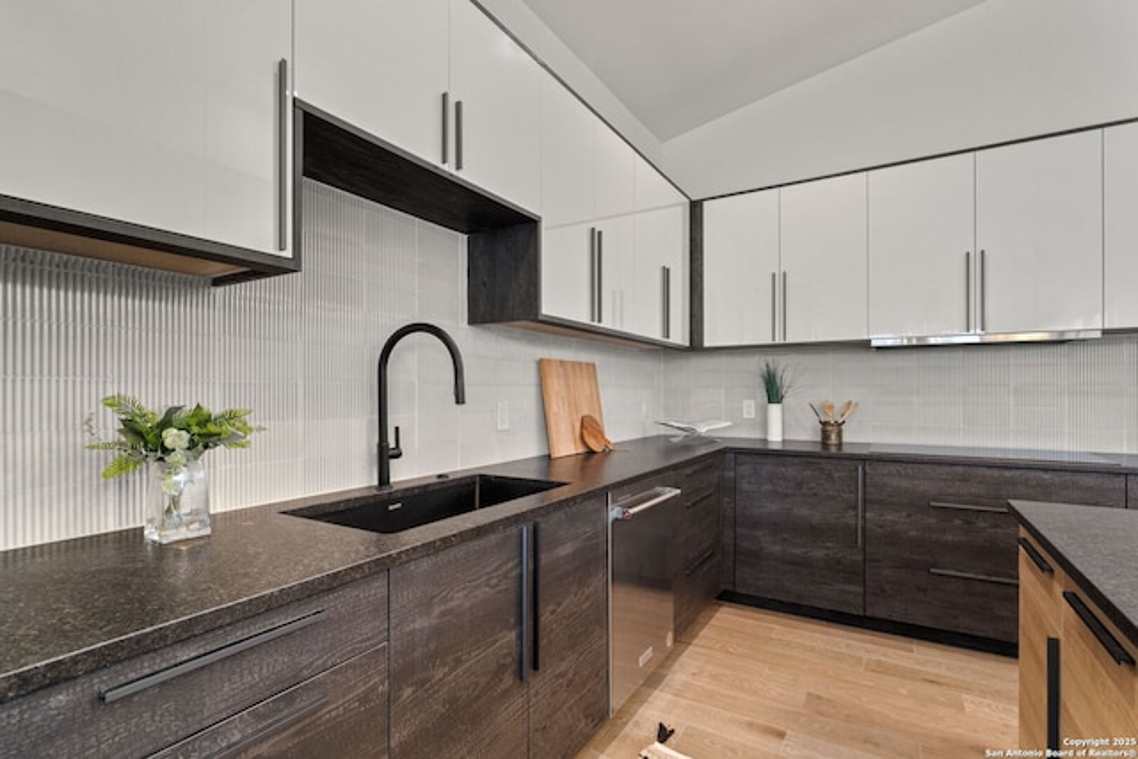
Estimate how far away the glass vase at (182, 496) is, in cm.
115.5
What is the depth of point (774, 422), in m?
3.363
